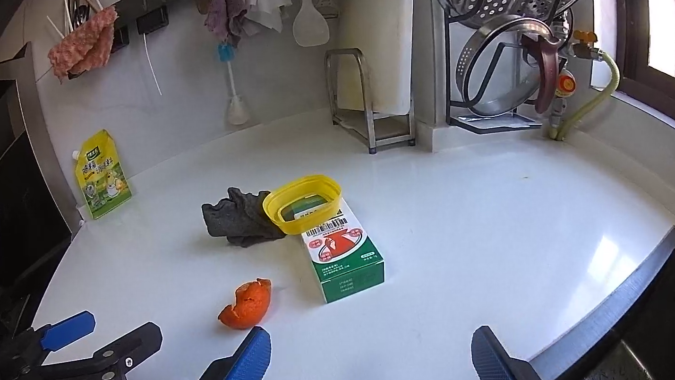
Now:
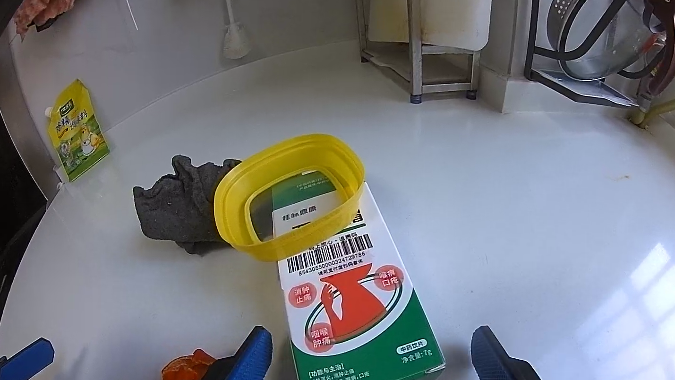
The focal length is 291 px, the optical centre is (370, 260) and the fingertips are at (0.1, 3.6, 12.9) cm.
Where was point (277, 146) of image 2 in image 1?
[293, 182]
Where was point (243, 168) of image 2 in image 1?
[275, 193]
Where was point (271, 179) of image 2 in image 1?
[290, 200]
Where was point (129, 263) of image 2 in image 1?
[187, 258]
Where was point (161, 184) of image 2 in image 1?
[222, 203]
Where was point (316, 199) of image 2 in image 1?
[317, 207]
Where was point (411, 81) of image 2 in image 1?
[368, 138]
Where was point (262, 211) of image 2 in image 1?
[288, 215]
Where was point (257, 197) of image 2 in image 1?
[284, 209]
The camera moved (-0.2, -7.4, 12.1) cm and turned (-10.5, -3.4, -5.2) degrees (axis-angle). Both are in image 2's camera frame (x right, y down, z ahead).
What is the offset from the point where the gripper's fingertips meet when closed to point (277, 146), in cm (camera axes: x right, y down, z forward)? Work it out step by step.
Same point in image 1: (293, 182)
Lens distortion: large, but it mostly cancels out here
Corrected for the turn = (293, 182) rotated by (10.5, 3.4, 5.2) degrees = (317, 116)
Disparity in x = 317 - 277 = 40 px
Pixels from centre = 317 - 370 = -53 px
Depth = (focal length * move right - pixels from centre * move ahead) / disparity = (291 * (-0.2) - (-53) * 12.1) / 40 = (-58.2 - (-641.3)) / 40 = 583.1 / 40 = 14.6 cm
Right of the camera ≈ -5.1 cm
Down from the camera ≈ -6.3 cm
From the fingertips = (right, down, depth) - fingertips = (-5.1, -6.3, 14.6) - (0.1, 3.6, 12.9) = (-5.2, -9.9, 1.7) cm
Between the fingers? no
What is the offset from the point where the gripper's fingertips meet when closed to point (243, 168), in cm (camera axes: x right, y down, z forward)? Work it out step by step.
Same point in image 1: (275, 193)
Lens distortion: large, but it mostly cancels out here
Corrected for the turn = (275, 193) rotated by (10.5, 3.4, 5.2) degrees = (298, 127)
Disparity in x = 298 - 243 = 55 px
Pixels from centre = 298 - 370 = -72 px
Depth = (focal length * move right - pixels from centre * move ahead) / disparity = (291 * (-0.2) - (-72) * 12.1) / 55 = (-58.2 - (-871.2)) / 55 = 813 / 55 = 14.8 cm
Right of the camera ≈ -7.2 cm
Down from the camera ≈ -5.2 cm
From the fingertips = (right, down, depth) - fingertips = (-7.2, -5.2, 14.8) - (0.1, 3.6, 12.9) = (-7.3, -8.8, 1.9) cm
Between the fingers? no
